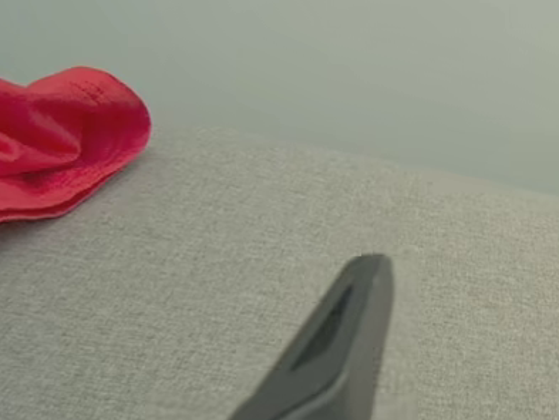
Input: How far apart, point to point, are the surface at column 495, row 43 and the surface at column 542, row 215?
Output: 285mm
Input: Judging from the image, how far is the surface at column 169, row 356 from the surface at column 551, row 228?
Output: 211mm
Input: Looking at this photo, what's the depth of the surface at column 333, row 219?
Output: 350mm
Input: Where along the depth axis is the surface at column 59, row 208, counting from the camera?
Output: 334mm
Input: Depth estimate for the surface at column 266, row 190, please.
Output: 371mm
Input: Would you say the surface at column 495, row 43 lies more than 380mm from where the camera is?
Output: yes
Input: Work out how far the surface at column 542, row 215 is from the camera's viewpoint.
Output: 373mm
